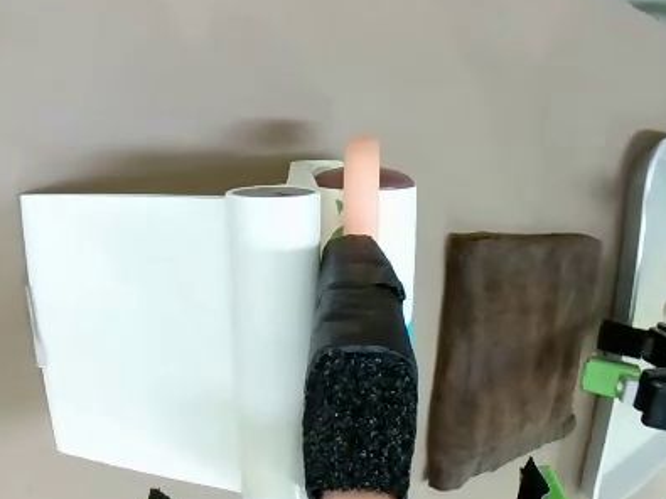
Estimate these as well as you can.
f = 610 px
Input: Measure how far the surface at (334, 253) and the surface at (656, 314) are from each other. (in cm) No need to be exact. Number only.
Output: 52
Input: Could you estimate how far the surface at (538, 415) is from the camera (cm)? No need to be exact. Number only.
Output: 42
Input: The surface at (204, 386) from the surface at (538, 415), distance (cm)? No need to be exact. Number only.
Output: 31
